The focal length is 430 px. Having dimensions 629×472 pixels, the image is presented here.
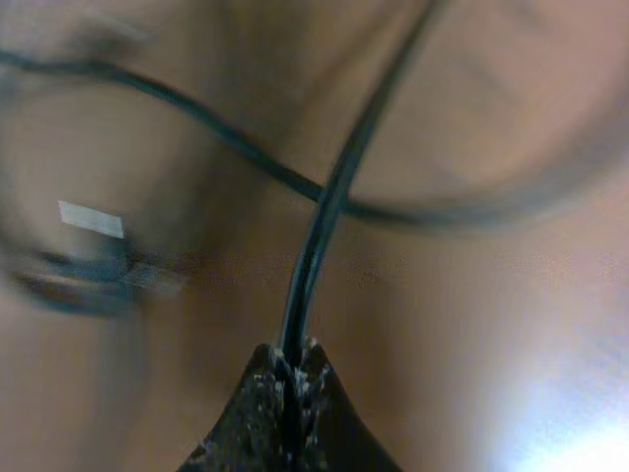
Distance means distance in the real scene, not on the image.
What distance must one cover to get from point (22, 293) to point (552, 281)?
0.562 feet

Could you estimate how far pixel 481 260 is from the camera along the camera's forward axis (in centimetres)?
11.6

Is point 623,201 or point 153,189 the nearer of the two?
point 623,201

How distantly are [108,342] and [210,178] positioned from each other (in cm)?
6.5

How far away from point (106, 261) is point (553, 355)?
0.445ft

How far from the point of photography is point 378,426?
11.6cm

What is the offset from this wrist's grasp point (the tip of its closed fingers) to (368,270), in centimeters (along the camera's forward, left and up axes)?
(2.7, -2.3, 2.5)

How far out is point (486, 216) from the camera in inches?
4.59

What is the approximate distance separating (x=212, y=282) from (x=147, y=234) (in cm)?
3.0

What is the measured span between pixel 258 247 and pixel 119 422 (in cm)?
7.4

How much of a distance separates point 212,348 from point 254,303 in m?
0.019

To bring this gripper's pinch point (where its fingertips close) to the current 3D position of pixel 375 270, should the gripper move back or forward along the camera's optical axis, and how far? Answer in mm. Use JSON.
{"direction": "forward", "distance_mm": 26}

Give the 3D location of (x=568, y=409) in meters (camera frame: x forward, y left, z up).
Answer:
(0.107, -0.061, -0.042)

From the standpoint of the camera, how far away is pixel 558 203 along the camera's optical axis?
11.3 centimetres

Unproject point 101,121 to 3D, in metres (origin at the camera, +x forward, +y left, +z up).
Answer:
(0.149, 0.078, 0.042)

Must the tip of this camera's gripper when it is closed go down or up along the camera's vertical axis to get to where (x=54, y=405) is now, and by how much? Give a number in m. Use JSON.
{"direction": "down", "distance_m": 0.024}

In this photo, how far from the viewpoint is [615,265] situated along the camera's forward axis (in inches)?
4.29

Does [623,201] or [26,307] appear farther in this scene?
[26,307]

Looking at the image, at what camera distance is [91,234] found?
144mm

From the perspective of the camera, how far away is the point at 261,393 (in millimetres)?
70

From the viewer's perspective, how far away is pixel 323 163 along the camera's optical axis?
0.420 ft

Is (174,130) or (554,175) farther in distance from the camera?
(174,130)

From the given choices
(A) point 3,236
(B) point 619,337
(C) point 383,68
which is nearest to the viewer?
(B) point 619,337

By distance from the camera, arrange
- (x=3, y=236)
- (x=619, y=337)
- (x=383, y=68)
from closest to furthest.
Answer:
(x=619, y=337) → (x=383, y=68) → (x=3, y=236)

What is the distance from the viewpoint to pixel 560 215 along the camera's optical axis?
0.370 feet

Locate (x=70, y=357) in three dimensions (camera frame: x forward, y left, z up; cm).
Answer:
(14.0, 8.5, -4.2)

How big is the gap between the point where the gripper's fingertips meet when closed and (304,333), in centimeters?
2.8
